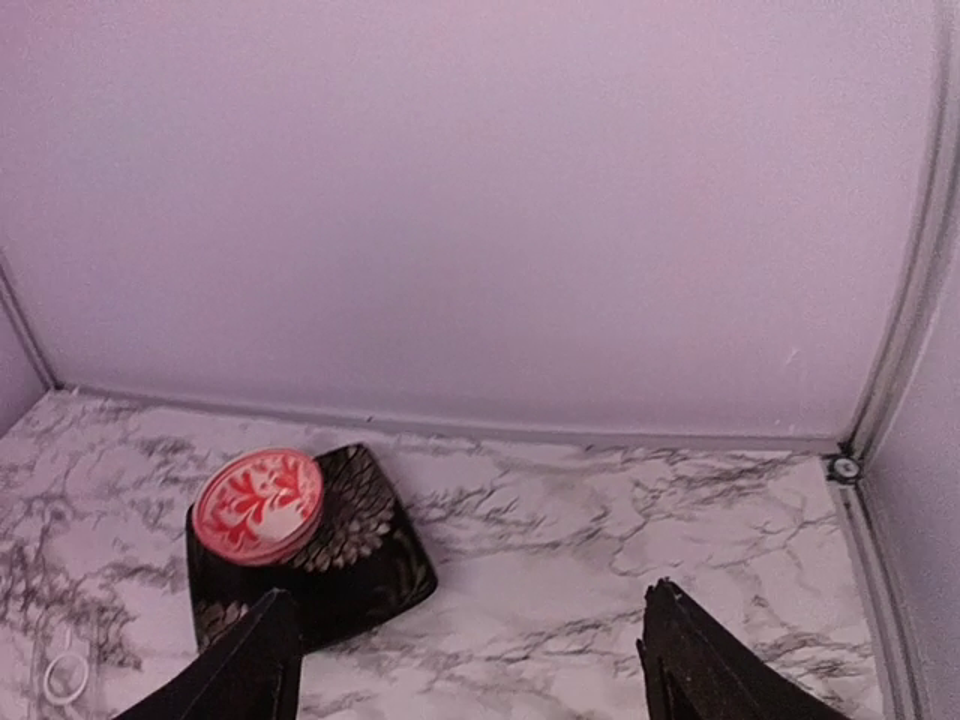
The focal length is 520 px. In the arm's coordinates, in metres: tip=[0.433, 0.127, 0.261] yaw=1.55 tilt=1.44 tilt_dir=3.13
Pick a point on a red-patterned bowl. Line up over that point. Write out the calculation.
Red-patterned bowl: pixel (258, 509)
Going straight down, the gripper lands: below the picture
Offset right in the picture ≈ -0.213 m
Offset up in the picture ≈ 0.227 m
Picture right, in the arm's axes = (cos(yaw), sin(yaw)) = (cos(1.55), sin(1.55)) = (0.021, 1.000)
Picture up, in the arm's axes = (-sin(yaw), cos(yaw)) = (-1.000, 0.021)
Move = offset right × picture right + offset up × picture up = -0.213 × (0.021, 1.000) + 0.227 × (-1.000, 0.021) = (-0.231, -0.208) m
New position = tip + move = (0.433, 0.127) + (-0.231, -0.208) = (0.202, -0.081) m
Length of the move = √((-0.231)² + (-0.208)²) = 0.311 m
Lined up before the move (within 0.02 m)? 0.311 ≥ 0.02, so no
